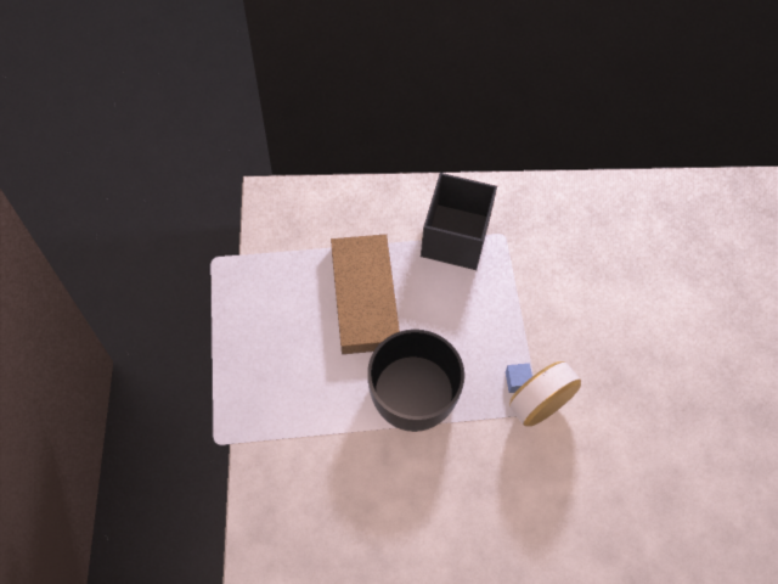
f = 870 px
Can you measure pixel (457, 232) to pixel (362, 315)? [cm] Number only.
19
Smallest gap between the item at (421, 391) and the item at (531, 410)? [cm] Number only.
6
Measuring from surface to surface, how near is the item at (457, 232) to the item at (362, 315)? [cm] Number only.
4
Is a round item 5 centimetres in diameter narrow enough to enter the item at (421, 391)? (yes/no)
Yes.
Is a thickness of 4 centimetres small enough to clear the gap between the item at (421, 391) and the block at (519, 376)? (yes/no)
Yes.
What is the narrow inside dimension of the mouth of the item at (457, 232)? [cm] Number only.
7
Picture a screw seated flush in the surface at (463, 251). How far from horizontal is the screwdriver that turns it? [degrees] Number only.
0
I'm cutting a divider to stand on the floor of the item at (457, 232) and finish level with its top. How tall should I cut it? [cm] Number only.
7
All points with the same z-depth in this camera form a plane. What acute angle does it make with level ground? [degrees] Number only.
28
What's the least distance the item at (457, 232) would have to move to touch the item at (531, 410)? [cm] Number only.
18
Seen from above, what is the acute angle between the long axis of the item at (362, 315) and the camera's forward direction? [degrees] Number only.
9
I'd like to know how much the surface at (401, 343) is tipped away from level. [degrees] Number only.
86
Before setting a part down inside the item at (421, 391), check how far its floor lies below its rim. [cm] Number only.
6
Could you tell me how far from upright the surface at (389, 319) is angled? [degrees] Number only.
90
